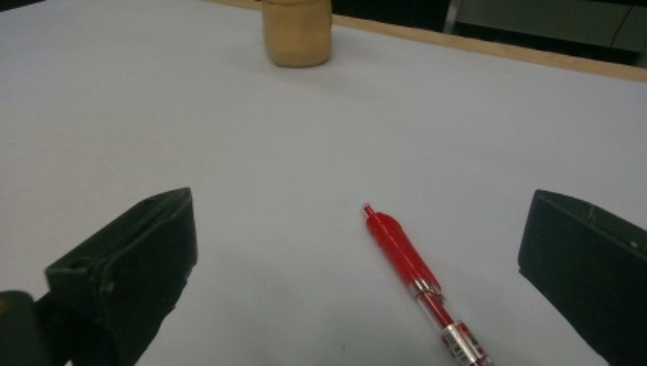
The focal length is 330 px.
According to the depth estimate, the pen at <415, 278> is 157 mm from the camera.
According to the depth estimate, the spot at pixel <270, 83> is 313 mm from the camera.
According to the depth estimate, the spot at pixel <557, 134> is 255 mm from the camera.
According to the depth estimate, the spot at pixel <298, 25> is 305 mm from the camera.
